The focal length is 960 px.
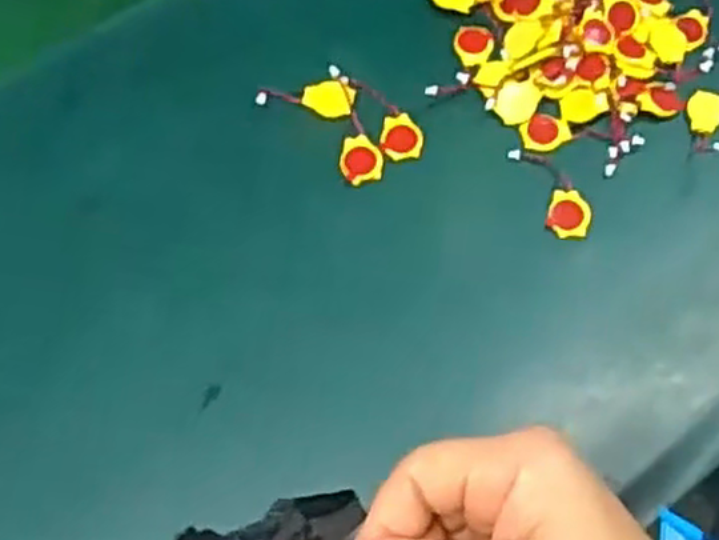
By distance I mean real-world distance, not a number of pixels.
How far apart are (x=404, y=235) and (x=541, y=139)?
0.084m

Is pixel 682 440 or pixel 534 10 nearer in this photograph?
pixel 682 440

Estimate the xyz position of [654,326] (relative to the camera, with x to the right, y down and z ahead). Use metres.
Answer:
(0.135, 0.026, 0.426)

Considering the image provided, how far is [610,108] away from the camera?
0.468 m

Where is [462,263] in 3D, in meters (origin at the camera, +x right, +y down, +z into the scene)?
(0.050, -0.003, 0.454)

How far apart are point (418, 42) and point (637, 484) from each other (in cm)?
24.5

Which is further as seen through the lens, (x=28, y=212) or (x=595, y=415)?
(x=28, y=212)

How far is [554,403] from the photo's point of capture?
1.398ft

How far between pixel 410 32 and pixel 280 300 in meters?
0.156

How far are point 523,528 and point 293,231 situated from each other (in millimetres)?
212

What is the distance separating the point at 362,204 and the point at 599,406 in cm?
14.7

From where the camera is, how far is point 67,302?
45.6cm

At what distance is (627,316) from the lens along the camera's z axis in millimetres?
431

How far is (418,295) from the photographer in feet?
1.483

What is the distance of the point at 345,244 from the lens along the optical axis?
46.1 cm

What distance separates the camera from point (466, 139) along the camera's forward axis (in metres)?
0.470

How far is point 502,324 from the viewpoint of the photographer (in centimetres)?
44.4

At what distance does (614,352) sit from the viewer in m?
0.426

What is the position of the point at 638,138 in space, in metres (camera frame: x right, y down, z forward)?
(0.140, -0.066, 0.465)

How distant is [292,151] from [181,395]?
124mm

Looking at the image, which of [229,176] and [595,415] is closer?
[595,415]
